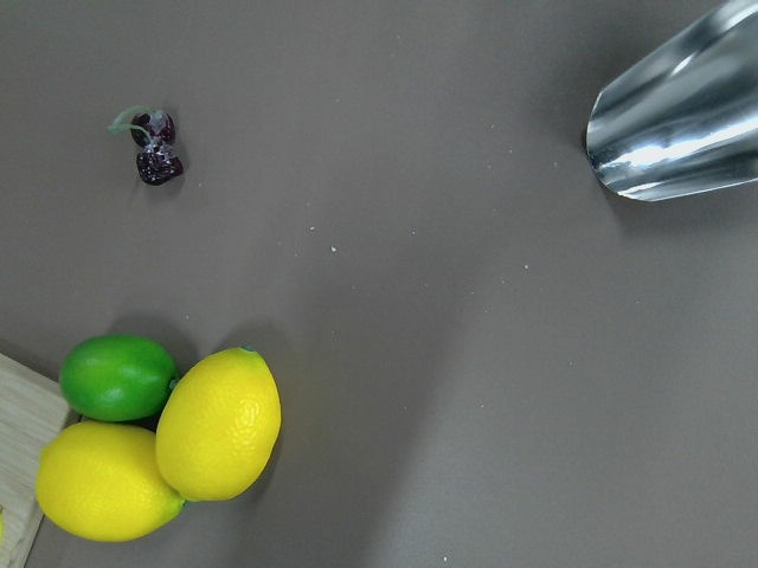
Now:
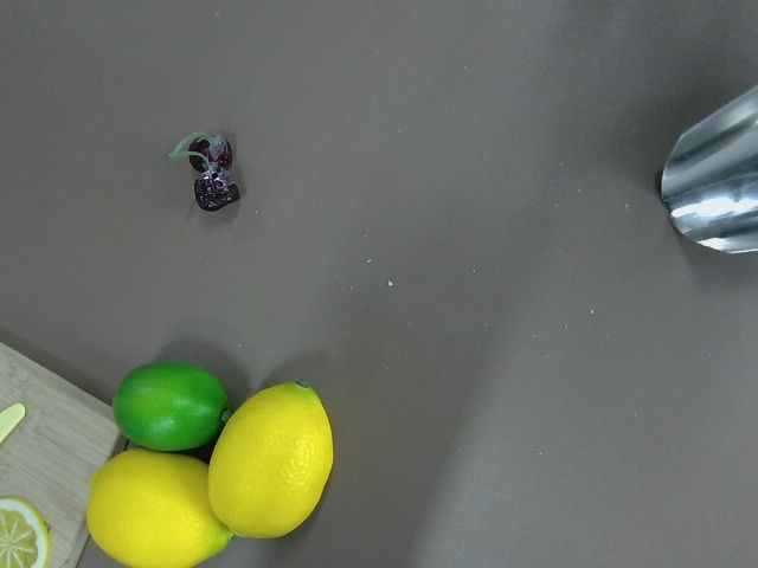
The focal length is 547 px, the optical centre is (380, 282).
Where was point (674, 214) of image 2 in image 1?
[600, 168]
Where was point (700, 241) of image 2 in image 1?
[624, 193]
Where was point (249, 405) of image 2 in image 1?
[194, 369]
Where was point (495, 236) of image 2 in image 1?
[432, 198]
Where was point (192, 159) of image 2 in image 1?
[134, 133]
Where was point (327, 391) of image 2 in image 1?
[274, 356]
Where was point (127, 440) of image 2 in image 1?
[79, 416]
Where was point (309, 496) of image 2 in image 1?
[256, 455]
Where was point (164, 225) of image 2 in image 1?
[109, 202]
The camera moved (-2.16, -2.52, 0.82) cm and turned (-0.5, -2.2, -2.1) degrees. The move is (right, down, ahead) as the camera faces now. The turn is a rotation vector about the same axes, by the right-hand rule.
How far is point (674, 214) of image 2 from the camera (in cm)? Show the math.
Same point in image 1: (600, 168)
Lens distortion: small
With the camera's turn undone = (600, 168) rotated by (0.5, 2.2, 2.1) degrees = (629, 170)
Disparity in x = 629 - 674 = -45 px
Pixels from centre = 629 - 380 = 249 px
Depth = (focal length * move right - pixels from centre * move ahead) / disparity = (547 * (-2.16) - 249 * 0.82) / (-45) = (-1181.52 - 204.18) / (-45) = -1385.7 / (-45) = 30.8 cm
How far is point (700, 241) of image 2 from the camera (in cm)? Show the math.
Same point in image 1: (624, 193)
Lens distortion: small
With the camera's turn undone = (624, 193) rotated by (0.5, 2.2, 2.1) degrees = (653, 196)
Disparity in x = 653 - 700 = -47 px
Pixels from centre = 653 - 380 = 273 px
Depth = (focal length * move right - pixels from centre * move ahead) / disparity = (547 * (-2.16) - 273 * 0.82) / (-47) = (-1181.52 - 223.86) / (-47) = -1405.38 / (-47) = 29.9 cm
